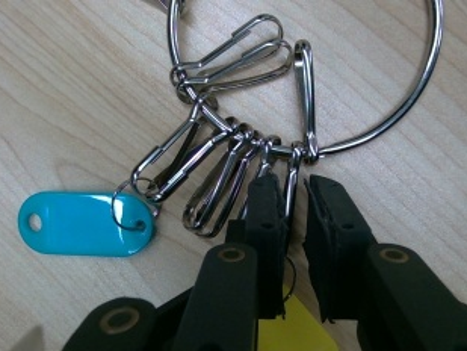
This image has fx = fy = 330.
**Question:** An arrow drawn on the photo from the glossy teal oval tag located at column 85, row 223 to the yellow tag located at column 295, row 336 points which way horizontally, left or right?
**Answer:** right

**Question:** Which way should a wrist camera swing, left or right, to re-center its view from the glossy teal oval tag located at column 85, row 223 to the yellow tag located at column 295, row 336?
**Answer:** right

